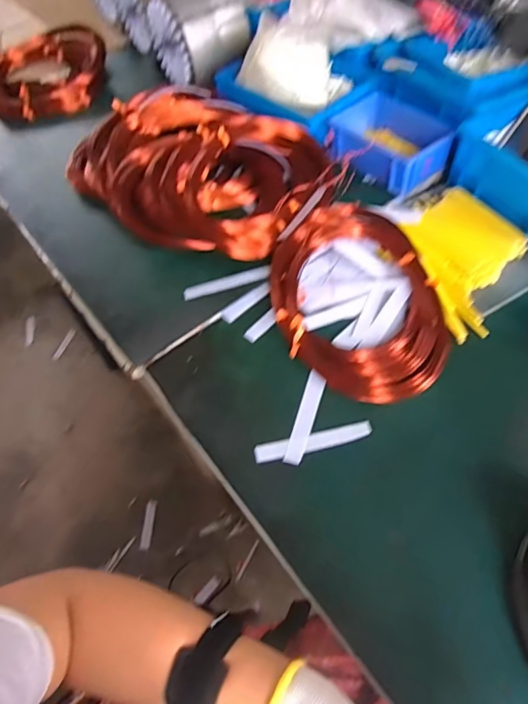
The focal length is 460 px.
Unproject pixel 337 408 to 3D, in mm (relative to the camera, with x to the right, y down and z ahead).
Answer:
(72, 55, 451)

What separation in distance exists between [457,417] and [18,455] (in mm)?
1283

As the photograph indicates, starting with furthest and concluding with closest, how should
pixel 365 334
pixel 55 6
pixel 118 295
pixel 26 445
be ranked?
pixel 26 445 → pixel 55 6 → pixel 118 295 → pixel 365 334

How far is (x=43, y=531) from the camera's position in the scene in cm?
120.3

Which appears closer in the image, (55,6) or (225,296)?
(225,296)

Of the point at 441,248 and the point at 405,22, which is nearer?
the point at 441,248

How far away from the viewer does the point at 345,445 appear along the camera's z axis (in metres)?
0.431

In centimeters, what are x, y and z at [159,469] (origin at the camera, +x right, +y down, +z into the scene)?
(-27.8, 31.3, 122.4)

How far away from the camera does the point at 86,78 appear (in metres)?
0.825

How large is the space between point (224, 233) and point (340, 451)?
31.3cm

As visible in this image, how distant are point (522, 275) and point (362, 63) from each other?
387mm

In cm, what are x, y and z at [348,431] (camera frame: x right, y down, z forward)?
(8.0, 7.6, 43.7)

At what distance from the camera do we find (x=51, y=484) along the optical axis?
1.249 m

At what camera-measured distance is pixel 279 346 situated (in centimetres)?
49.4

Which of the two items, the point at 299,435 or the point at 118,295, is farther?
the point at 118,295

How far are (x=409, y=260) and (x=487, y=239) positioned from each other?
0.340 feet

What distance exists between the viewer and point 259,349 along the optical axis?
0.495 m

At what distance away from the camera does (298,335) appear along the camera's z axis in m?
0.474

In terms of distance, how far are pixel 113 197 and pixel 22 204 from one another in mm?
188

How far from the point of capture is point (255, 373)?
0.482m

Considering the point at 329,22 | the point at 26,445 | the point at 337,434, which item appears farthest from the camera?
the point at 26,445

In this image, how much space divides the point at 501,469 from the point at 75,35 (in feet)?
3.310

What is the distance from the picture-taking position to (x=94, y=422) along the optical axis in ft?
4.459
